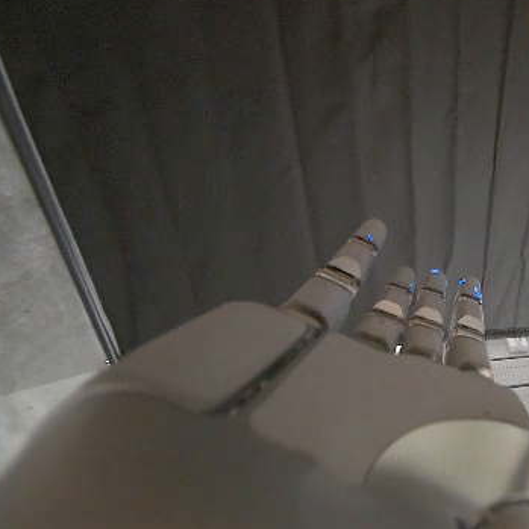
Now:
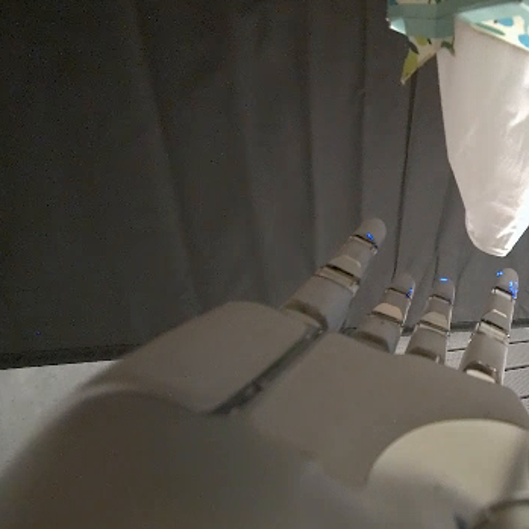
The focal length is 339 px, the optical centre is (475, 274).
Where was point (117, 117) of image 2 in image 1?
[271, 160]
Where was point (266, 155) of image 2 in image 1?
[376, 179]
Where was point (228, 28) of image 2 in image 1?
[349, 76]
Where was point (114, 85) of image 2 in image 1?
[270, 136]
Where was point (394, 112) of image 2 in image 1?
[483, 129]
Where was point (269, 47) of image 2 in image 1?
[379, 87]
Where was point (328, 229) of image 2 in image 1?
[425, 241]
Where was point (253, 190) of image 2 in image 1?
[366, 210]
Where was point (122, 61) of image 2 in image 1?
[275, 116]
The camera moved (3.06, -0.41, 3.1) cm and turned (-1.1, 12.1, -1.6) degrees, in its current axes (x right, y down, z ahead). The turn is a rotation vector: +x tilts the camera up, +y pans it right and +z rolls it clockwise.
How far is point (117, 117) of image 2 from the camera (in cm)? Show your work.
Match in image 1: (271, 160)
Lens distortion: small, but non-square pixels can throw off triangulation
Estimated depth ~ 48.0 cm
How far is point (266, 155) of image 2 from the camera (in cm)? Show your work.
Match in image 1: (376, 179)
Lens distortion: small, but non-square pixels can throw off triangulation
Estimated depth ~ 56.9 cm
